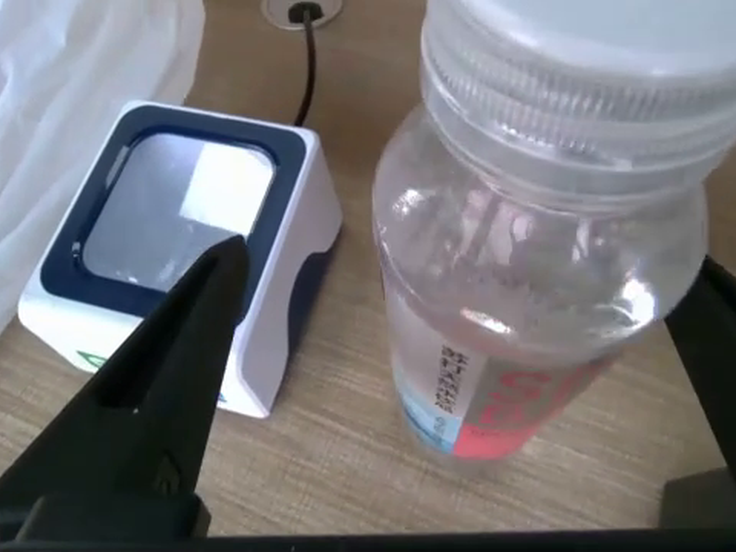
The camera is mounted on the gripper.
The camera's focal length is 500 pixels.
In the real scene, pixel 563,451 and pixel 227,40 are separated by 0.33 metres, point to point.
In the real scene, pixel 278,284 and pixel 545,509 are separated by 0.15 metres, point to point.
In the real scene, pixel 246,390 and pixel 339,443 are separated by 0.05 metres, point to point.
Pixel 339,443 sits 0.22 metres from the camera.
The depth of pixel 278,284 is 0.21 metres.
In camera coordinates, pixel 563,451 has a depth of 0.21 metres.
